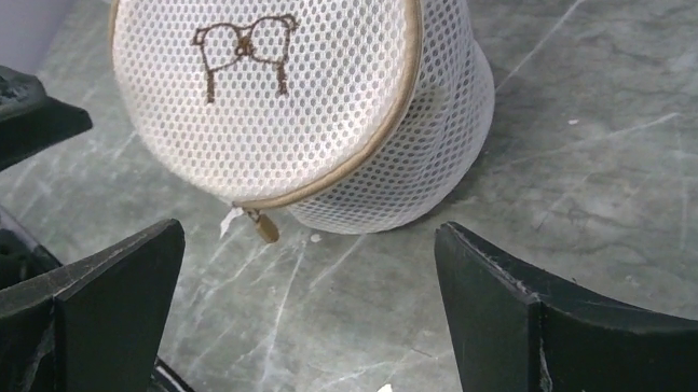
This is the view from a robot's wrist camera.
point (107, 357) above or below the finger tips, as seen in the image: below
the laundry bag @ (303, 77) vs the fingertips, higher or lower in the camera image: higher
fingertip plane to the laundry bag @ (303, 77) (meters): 0.09
